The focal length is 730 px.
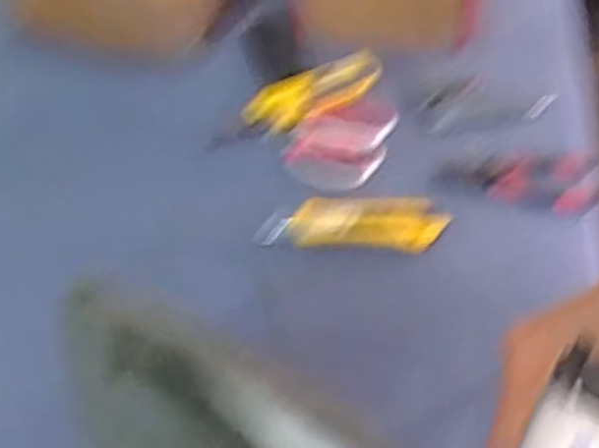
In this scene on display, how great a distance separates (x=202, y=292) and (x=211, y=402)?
27.8cm

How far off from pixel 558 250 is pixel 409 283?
166mm

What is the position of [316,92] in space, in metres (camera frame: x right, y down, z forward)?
(0.019, -0.143, 0.795)

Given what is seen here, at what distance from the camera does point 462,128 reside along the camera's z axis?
78.0 cm

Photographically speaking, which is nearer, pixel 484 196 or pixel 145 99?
pixel 484 196

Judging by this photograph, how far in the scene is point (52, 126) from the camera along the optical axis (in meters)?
0.79

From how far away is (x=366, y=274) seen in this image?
0.66 m

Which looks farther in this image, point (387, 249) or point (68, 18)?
point (68, 18)

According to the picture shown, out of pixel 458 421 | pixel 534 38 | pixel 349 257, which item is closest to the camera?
pixel 458 421

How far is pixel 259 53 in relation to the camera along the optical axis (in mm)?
845

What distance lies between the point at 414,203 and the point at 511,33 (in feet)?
0.93

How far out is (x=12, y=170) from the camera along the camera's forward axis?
2.528 feet

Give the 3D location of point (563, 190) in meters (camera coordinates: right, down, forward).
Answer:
(0.268, -0.035, 0.728)

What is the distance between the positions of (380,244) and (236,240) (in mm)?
143

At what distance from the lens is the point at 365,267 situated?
0.66 metres

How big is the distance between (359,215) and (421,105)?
0.17 meters

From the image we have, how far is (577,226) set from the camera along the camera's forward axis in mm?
713

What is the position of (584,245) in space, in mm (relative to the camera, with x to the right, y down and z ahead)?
(284, 21, 709)

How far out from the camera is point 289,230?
69.8 centimetres

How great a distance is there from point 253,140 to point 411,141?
0.556 ft

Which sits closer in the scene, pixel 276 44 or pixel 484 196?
pixel 484 196

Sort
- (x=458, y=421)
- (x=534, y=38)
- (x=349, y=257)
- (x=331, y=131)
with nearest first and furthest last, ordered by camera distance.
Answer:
(x=458, y=421), (x=349, y=257), (x=331, y=131), (x=534, y=38)

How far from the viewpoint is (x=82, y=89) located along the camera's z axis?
80.3cm
